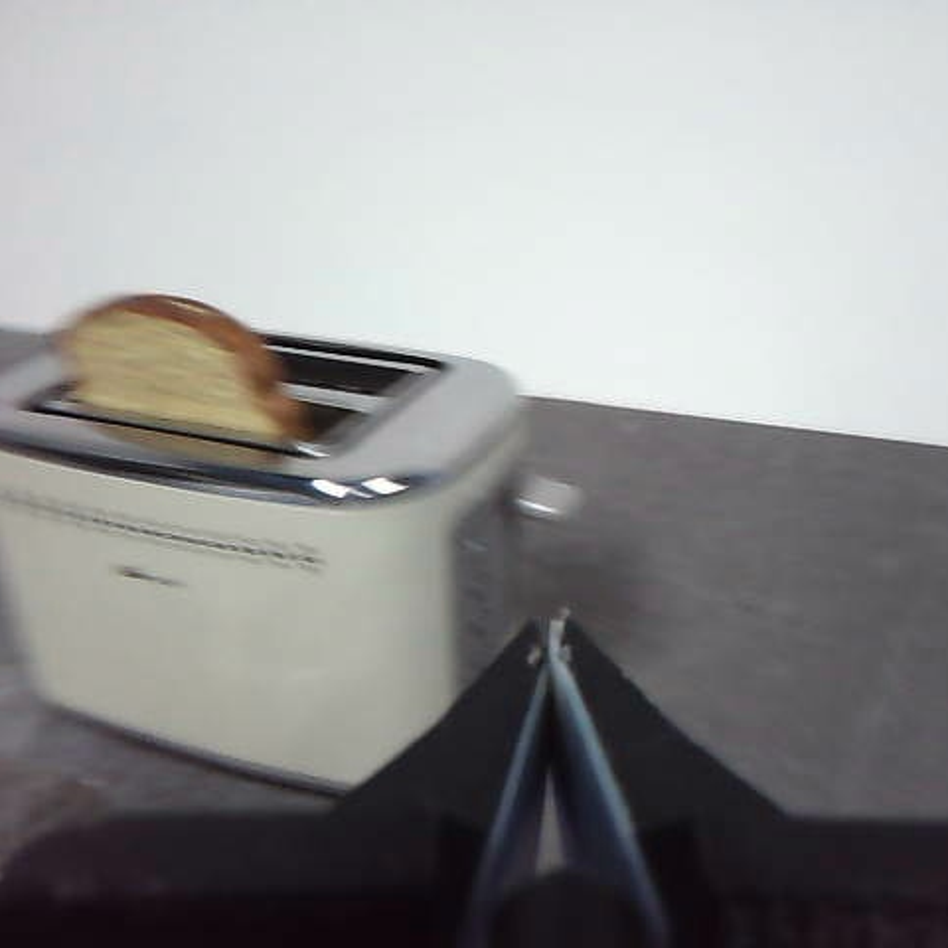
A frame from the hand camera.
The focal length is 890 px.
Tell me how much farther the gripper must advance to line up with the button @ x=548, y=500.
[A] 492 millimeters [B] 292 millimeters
B

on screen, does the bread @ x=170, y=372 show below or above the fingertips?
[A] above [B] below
A

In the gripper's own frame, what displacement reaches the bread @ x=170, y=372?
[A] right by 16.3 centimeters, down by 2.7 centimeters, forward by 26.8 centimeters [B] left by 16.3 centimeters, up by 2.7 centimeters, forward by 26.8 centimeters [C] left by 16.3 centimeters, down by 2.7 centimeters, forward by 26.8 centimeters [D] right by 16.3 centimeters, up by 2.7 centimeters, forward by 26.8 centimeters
C

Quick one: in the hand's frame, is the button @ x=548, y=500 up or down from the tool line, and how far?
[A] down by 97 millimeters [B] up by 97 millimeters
A

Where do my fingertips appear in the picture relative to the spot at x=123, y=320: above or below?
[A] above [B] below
B

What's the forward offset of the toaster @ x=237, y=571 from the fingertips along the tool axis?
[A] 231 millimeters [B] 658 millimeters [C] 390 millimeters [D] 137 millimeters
A

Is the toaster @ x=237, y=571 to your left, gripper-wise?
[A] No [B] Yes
B

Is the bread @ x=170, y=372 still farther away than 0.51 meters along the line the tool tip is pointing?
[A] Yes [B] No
B

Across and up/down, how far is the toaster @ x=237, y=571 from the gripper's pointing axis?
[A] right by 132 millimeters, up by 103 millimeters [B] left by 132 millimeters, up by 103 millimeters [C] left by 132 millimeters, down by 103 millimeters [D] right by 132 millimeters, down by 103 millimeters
C

